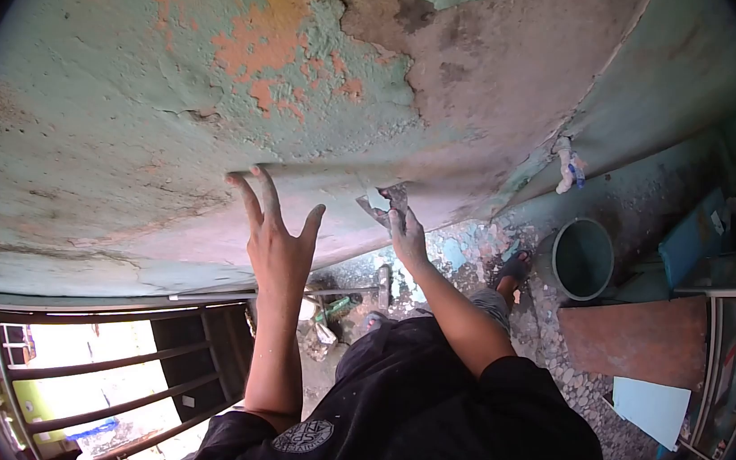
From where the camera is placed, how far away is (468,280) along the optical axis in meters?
1.319

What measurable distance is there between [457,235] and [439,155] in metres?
1.008

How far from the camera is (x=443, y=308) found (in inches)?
18.10

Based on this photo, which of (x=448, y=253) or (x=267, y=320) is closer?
(x=267, y=320)

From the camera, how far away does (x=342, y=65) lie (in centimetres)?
17.9

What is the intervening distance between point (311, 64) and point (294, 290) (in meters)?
0.229

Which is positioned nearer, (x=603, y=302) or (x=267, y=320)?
(x=267, y=320)

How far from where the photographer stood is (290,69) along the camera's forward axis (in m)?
0.167

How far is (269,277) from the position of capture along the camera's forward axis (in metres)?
0.289

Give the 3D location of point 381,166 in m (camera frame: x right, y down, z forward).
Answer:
(0.020, -0.092, 0.392)

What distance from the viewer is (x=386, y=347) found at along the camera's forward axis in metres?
0.475

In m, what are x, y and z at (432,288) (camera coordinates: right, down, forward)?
(0.118, 0.107, 0.488)

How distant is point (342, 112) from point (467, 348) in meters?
0.392

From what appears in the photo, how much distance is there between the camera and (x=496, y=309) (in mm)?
661

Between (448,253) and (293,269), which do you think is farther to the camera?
(448,253)

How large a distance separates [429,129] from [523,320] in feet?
4.388

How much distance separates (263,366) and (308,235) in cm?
18.6

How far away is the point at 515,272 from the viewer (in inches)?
48.61

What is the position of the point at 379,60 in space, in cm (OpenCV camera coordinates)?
(0.9, -12.9, 18.2)

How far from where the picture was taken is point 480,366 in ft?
1.237

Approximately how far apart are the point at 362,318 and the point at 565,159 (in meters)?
1.320
